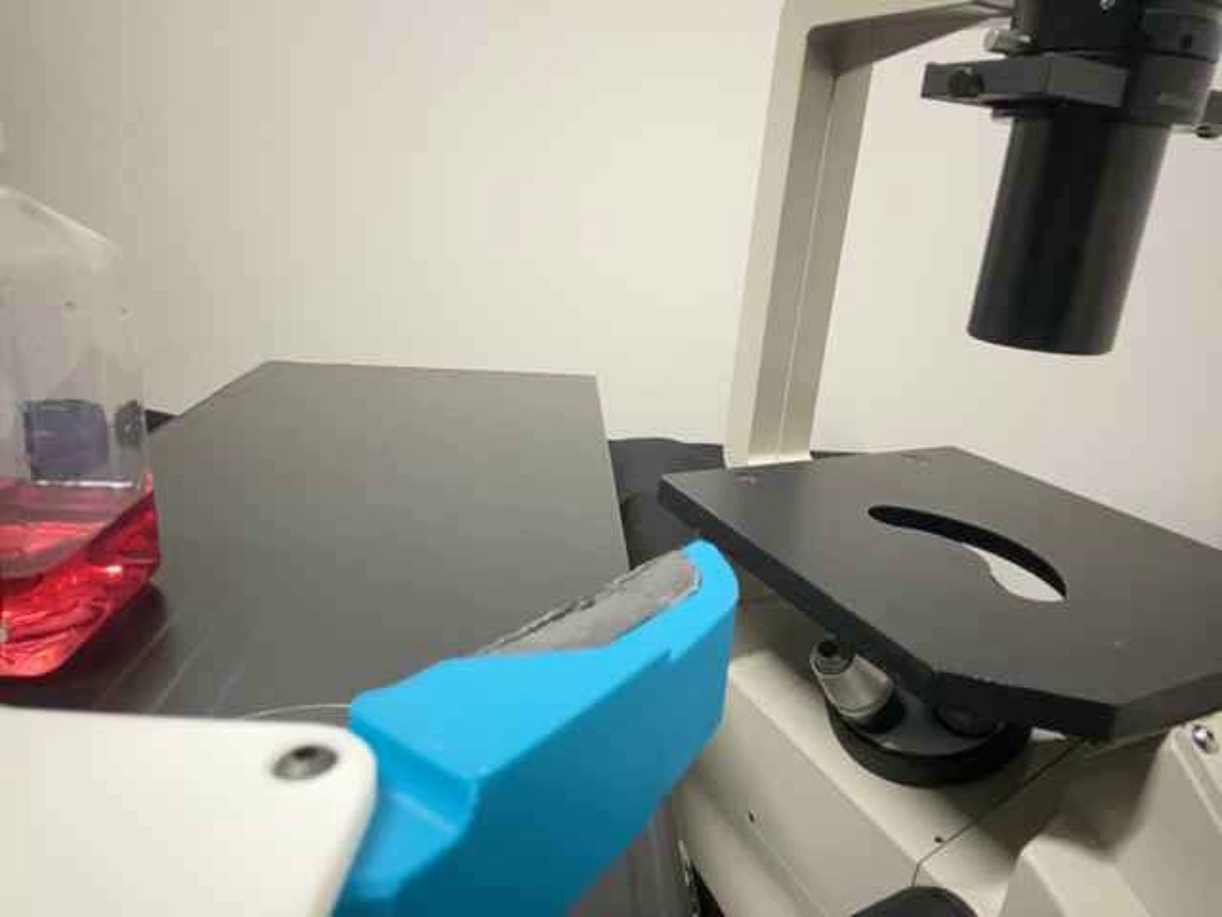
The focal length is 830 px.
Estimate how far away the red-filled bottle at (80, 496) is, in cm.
24.7
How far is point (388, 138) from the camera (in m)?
0.92
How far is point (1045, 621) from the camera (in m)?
0.26
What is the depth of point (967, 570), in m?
0.29
